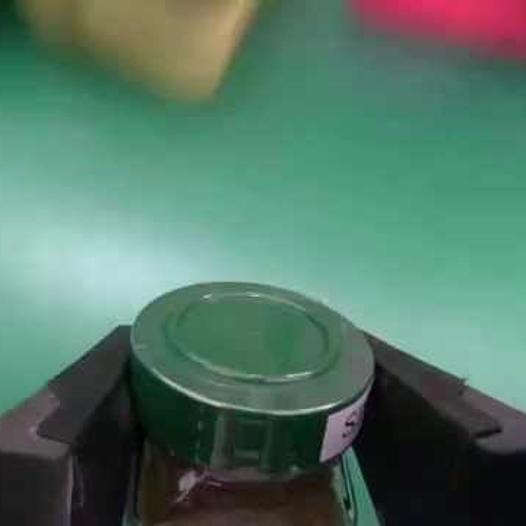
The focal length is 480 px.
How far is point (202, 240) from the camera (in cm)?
23.4
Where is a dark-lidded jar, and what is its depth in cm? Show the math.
Location: (252, 373)
Endpoints: (135, 403), (363, 403)
Size in the image = 363 - 135 = 228 px
Actual size ~ 3.8 cm
Distance from the camera = focal length * actual size / size in the image = 480 * 3.8 / 228 = 8.0 cm
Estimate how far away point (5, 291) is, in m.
0.221
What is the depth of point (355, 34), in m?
0.268
